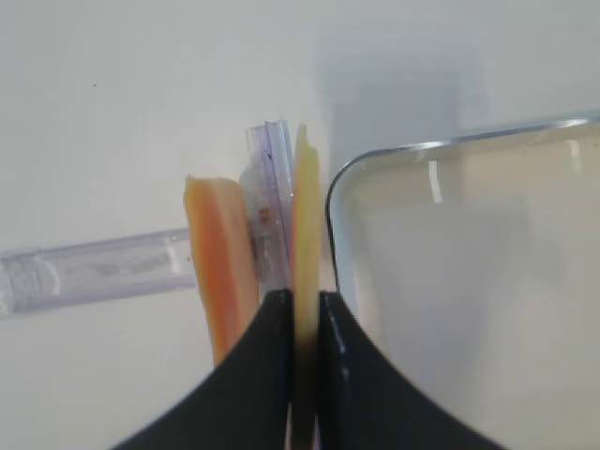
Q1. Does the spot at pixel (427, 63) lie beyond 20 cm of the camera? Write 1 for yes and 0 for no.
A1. 1

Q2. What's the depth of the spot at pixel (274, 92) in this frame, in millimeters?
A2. 247 mm

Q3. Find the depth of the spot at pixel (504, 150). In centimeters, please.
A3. 24.9 cm

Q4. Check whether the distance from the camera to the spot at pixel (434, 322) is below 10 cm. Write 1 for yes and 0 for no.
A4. 0

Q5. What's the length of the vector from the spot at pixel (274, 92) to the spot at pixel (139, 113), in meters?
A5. 0.075 m

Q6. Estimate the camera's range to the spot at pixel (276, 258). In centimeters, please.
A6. 25.4 cm

